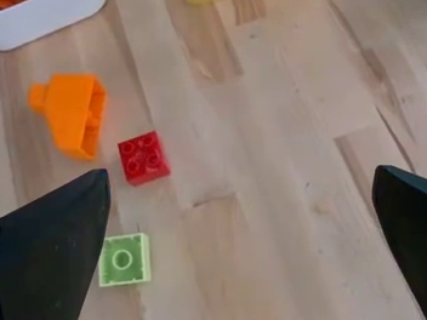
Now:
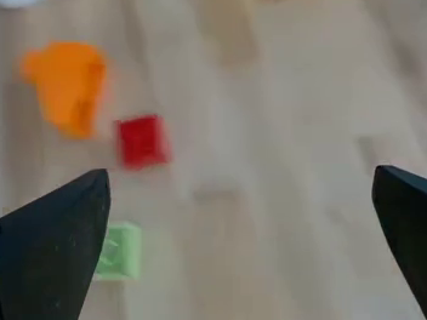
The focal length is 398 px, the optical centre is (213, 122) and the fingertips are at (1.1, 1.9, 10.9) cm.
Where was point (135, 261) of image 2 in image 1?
[147, 266]
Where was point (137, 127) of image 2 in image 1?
[138, 145]
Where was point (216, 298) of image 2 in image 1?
[222, 294]
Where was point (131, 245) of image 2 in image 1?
[142, 252]
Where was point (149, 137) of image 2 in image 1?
[150, 154]
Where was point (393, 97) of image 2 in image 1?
[363, 99]
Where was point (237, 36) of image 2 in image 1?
[220, 55]
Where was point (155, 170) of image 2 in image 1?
[157, 183]
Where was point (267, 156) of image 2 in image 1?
[257, 162]
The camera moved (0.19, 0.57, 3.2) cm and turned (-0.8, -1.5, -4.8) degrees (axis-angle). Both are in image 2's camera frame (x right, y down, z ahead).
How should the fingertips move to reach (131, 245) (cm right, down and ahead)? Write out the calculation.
Same point in image 1: (142, 252)
Lens distortion: small
Without the rotation = (142, 252) rotated by (0.8, 1.5, 4.8) degrees = (143, 239)
Shift in x = 143 - 131 = 12 px
Pixels from centre = 143 - 213 = -70 px
Depth = (focal length * move right - pixels from centre * move ahead) / shift = (398 * 0.19 - (-70) * 3.2) / 12 = (75.62 - (-224)) / 12 = 299.62 / 12 = 25.0 cm
Right of the camera = (x - centre x) * depth / focal length = (131 - 213) * 25.0 / 398 = -5.2 cm
Down from the camera = (y - centre y) * depth / focal length = (245 - 122) * 25.0 / 398 = 7.7 cm
Offset = (right, down, depth) - fingertips = (-5.2, 7.7, 25.0) - (1.1, 1.9, 10.9) = (-6.3, 5.8, 14.1) cm
Would closing now pinch that exact spot? no
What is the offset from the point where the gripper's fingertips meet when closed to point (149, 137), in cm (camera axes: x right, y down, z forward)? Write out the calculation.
Same point in image 1: (150, 154)
Lens distortion: small
Without the rotation = (150, 154) rotated by (0.8, 1.5, 4.8) degrees = (158, 143)
Shift in x = 158 - 149 = 9 px, too small to triangulate
Depth: about 26.9 cm
Right of the camera = (x - centre x) * depth / focal length = (149 - 213) * 26.9 / 398 = -4.3 cm
Down from the camera = (y - centre y) * depth / focal length = (137 - 122) * 26.9 / 398 = 1.0 cm
Offset = (right, down, depth) - fingertips = (-4.3, 1.0, 26.9) - (1.1, 1.9, 10.9) = (-5.4, -0.9, 16.0) cm
Would closing now pinch that exact spot? no
